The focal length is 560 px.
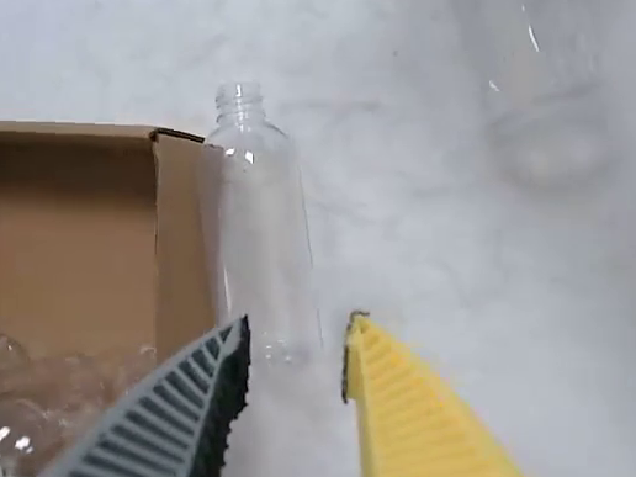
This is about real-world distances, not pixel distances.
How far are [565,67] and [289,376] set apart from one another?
16.9 cm

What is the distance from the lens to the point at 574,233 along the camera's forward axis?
0.217m

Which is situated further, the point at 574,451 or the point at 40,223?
the point at 40,223

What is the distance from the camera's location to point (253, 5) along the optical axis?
255 mm

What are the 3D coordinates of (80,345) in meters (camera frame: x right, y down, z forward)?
(-0.121, 0.055, 0.277)

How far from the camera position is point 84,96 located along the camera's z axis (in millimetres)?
279

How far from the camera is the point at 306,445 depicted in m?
0.244

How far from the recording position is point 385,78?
239 millimetres

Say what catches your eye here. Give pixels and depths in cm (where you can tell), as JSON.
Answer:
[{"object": "clear bottle", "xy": [260, 237]}, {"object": "cardboard box", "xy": [57, 237], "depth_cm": 28.1}]

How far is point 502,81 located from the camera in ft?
0.740

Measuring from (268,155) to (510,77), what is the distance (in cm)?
10.3

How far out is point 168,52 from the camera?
266 millimetres

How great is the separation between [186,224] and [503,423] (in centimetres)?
14.9

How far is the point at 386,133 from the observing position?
0.783 feet

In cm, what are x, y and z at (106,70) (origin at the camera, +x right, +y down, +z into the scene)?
(-10.5, -8.4, 27.5)

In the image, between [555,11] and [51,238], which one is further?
[51,238]

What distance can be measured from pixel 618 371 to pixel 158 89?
23.2 centimetres
